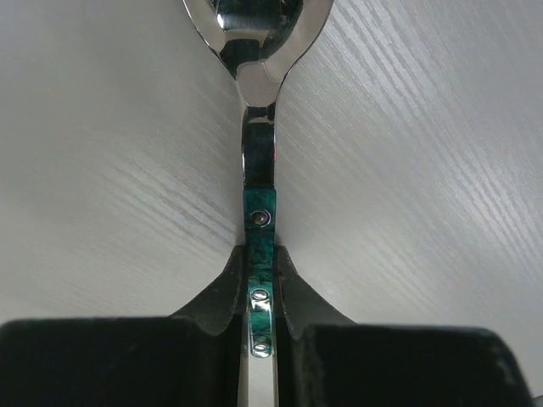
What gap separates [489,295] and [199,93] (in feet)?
0.568

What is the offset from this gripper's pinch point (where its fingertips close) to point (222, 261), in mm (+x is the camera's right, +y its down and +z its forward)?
(-19, 5, 3)

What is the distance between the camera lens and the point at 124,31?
3.83 inches

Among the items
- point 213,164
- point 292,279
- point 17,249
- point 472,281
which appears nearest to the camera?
point 292,279

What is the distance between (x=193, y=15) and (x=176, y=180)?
0.189 feet

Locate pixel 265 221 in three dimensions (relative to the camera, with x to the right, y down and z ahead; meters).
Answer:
(-0.002, 0.006, 0.124)

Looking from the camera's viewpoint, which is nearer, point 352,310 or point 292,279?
point 292,279

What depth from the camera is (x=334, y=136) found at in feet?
0.388

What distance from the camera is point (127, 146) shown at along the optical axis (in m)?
0.118

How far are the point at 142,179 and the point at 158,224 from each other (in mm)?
22

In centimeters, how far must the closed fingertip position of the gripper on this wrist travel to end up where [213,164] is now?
4.8

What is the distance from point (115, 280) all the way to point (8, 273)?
48mm

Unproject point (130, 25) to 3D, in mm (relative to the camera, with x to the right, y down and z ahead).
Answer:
(-41, -53, 96)

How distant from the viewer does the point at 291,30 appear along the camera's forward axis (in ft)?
0.303

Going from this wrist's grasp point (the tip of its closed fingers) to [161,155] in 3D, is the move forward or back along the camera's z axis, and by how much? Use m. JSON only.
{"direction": "back", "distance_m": 0.029}

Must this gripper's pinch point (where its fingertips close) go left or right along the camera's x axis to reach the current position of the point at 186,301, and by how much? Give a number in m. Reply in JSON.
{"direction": "left", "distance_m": 0.039}

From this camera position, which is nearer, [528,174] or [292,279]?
[292,279]

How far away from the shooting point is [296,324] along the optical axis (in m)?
0.068

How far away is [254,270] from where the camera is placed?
111 mm

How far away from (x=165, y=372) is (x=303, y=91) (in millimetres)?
97

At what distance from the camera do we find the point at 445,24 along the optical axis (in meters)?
0.099

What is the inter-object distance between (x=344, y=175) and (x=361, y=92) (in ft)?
0.103

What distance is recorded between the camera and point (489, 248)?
0.499ft

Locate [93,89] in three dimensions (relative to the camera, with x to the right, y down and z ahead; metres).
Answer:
(-0.057, -0.038, 0.106)

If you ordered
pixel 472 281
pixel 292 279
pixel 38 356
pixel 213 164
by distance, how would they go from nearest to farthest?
pixel 38 356 < pixel 292 279 < pixel 213 164 < pixel 472 281

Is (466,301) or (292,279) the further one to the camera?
(466,301)

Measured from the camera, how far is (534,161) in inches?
4.96
